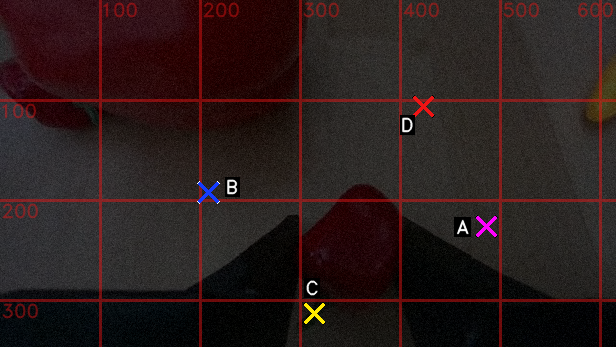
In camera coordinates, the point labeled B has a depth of 11.2 cm.
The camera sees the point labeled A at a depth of 10.9 cm.
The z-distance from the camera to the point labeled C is 9.6 cm.
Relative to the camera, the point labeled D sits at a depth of 12.9 cm.
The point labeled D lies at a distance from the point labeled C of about 9.1 cm.
